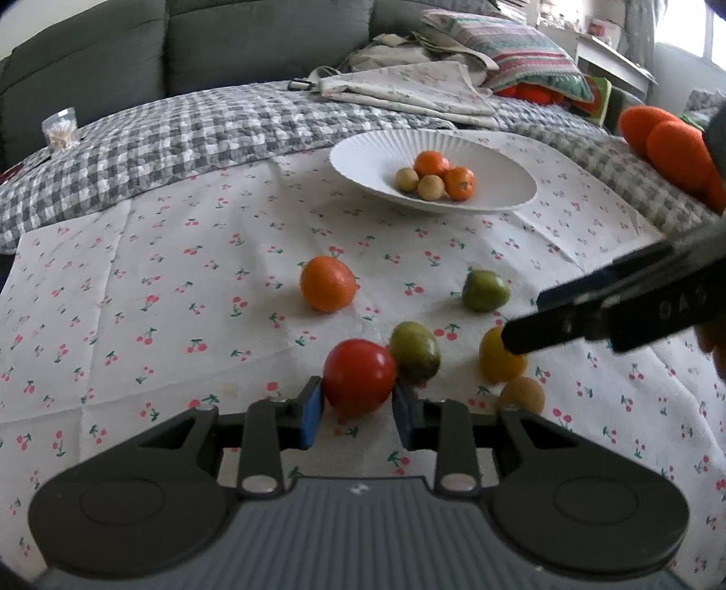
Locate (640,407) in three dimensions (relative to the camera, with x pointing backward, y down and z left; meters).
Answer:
(-0.160, 0.069, -0.189)

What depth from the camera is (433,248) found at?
275 mm

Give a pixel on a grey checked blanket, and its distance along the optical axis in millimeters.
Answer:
[182, 141], 361 millimeters

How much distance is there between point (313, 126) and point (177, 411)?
15.59 inches

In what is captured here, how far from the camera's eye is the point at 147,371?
0.182m

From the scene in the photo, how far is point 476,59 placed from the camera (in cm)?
55.2

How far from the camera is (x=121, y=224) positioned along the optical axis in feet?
1.010

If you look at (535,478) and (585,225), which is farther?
(585,225)

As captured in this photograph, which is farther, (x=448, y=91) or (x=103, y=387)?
(x=448, y=91)

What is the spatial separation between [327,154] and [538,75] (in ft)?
1.973

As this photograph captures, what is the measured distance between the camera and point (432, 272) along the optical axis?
254 millimetres

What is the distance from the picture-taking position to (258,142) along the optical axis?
39.0 cm

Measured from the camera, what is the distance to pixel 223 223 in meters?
0.300

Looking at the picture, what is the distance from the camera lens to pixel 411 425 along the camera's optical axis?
0.328ft

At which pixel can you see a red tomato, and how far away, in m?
(360, 382), 0.134 m

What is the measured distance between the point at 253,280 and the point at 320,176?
0.176m

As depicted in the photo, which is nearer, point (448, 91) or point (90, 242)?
point (90, 242)

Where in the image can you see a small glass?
(60, 127)

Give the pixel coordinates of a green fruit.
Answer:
[415,351]

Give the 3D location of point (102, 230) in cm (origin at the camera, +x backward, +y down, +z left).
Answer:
(-30.2, -8.6, 29.8)

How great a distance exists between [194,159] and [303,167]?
14.3 centimetres
